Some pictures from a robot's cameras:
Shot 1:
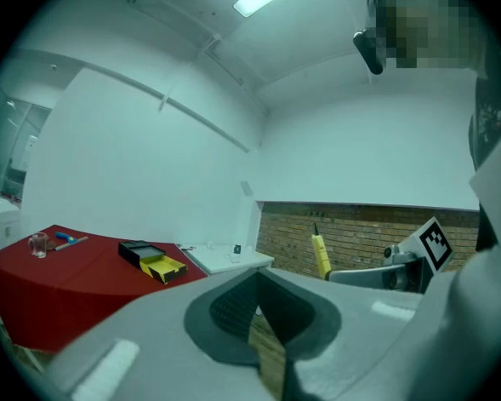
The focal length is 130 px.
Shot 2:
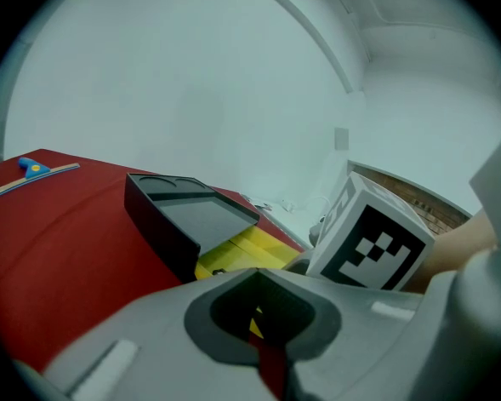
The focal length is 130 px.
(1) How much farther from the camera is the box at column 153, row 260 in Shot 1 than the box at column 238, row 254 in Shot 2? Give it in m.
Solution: 0.38m.
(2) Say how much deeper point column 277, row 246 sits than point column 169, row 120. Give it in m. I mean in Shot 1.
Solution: 0.47m.
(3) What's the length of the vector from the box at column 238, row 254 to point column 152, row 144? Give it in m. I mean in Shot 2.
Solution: 0.59m.
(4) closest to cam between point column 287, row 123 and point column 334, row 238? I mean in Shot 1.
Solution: Point column 334, row 238.
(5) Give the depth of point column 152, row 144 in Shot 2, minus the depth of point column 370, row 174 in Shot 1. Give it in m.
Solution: -0.43m.
